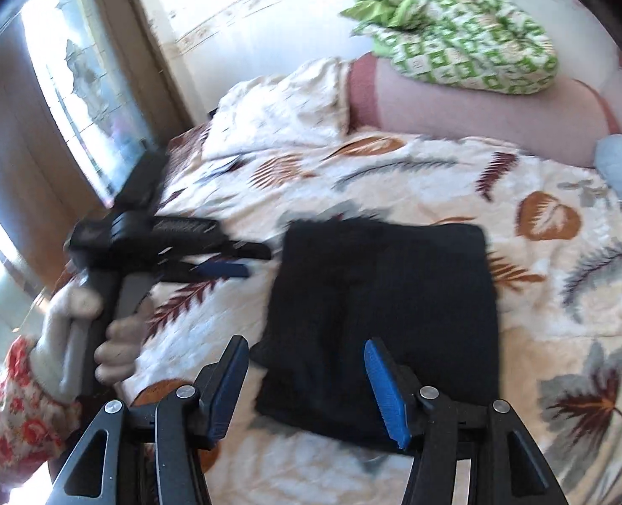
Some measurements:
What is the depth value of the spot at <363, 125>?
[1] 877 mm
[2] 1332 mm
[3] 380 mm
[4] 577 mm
[4] 577 mm

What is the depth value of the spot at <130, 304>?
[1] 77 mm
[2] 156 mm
[2] 156 mm

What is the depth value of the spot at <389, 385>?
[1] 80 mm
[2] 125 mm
[1] 80 mm

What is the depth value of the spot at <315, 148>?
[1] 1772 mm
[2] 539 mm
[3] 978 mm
[2] 539 mm

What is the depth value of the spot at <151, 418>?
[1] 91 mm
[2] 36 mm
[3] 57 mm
[3] 57 mm

